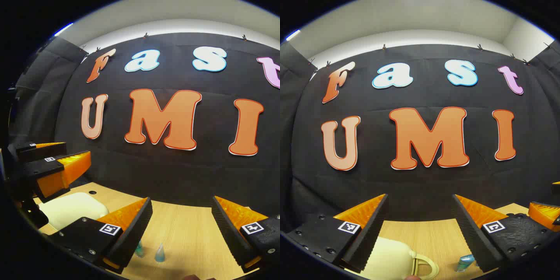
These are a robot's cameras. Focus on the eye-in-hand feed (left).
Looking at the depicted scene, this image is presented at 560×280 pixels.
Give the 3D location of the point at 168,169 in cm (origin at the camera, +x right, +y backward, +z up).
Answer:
(12.7, -54.1, -15.2)

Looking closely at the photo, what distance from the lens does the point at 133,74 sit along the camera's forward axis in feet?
2.002

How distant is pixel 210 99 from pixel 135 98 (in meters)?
0.354

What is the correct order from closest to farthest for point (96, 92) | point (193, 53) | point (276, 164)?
point (276, 164)
point (193, 53)
point (96, 92)

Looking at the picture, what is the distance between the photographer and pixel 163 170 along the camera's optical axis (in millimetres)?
555

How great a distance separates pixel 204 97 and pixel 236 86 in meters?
0.170

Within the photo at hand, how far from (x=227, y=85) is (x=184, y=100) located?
0.733 feet

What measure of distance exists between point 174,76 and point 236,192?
71.0 centimetres

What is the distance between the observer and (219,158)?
1.432 ft

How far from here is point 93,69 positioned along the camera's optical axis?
2.509ft

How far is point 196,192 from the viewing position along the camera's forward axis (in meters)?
0.498

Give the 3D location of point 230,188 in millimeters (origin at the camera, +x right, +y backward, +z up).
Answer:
(397, -422, -261)

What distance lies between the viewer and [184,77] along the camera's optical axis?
1.611 feet

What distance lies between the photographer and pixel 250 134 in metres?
0.369

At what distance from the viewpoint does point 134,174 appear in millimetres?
628

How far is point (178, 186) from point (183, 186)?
0.080 ft

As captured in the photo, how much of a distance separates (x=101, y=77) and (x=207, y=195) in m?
1.011

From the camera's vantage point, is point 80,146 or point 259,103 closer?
point 259,103

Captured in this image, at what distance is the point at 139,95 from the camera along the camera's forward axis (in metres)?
0.583

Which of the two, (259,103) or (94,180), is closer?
(259,103)

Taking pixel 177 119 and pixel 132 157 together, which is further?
pixel 132 157

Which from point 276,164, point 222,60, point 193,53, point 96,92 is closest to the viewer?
point 276,164

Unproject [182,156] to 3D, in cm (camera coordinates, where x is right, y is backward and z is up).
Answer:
(18.0, -50.5, -8.1)
